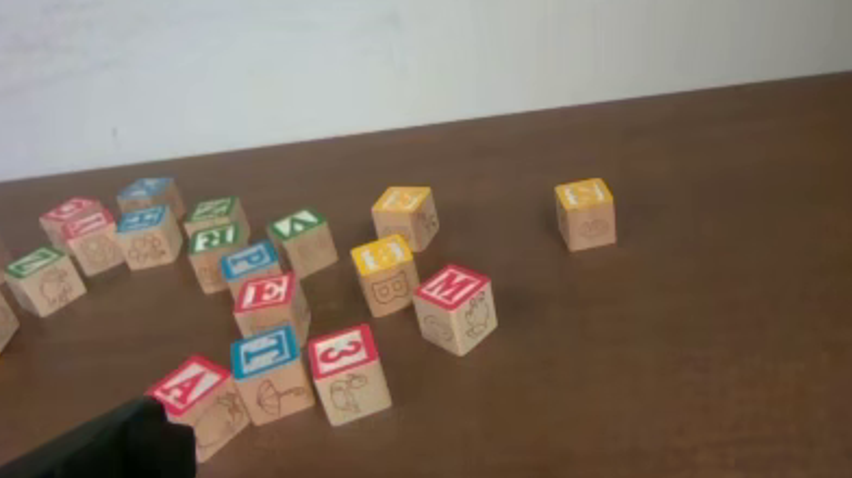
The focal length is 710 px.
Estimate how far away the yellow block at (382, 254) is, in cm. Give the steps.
True span ≈ 3.1 cm
Edge pixels: (354, 264), (408, 246)
Span in pixels = √((408 − 354)² + (264 − 246)²) = 57 px
Distance from the camera = focal length × true span / span in pixels = 710 × 3.1 / 57 = 38.6 cm
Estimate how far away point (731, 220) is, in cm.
44.4
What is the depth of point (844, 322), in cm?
35.1
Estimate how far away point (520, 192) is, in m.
0.507
